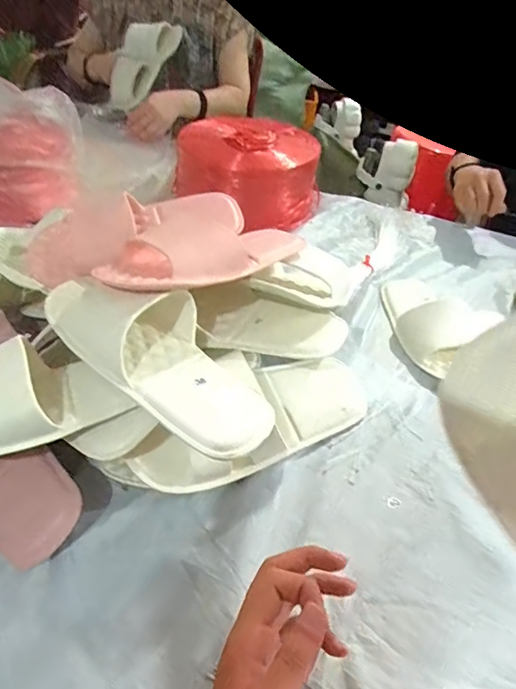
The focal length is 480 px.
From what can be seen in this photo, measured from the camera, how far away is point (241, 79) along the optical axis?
50.58 inches

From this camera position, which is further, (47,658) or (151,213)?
(151,213)

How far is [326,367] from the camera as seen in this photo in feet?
1.901

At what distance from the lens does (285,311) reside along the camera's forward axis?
531mm

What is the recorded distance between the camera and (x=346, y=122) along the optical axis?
146.0cm

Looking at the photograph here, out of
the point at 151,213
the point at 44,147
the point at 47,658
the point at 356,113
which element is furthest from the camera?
the point at 356,113

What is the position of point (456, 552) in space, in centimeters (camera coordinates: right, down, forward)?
(17.9, 18.7, 43.1)

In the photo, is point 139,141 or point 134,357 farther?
point 139,141

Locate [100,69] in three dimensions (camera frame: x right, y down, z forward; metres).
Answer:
(-0.440, -0.770, 1.347)

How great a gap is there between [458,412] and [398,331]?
380 millimetres

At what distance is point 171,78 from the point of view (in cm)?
123.8

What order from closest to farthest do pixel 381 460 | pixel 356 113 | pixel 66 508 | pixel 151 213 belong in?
pixel 66 508 → pixel 381 460 → pixel 151 213 → pixel 356 113

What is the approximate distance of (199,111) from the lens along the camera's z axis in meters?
1.209

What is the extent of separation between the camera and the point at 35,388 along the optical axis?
413mm

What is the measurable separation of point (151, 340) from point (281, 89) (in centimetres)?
229.6

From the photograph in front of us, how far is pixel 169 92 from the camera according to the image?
1240mm

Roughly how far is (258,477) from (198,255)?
223mm

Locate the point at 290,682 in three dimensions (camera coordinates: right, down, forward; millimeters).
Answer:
(19, 194, 276)

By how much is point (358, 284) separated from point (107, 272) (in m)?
0.439

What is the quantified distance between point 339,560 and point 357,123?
4.643 ft

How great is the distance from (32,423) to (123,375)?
0.080 m

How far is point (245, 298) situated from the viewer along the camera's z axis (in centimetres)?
54.1

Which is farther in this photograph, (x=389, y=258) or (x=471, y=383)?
(x=389, y=258)
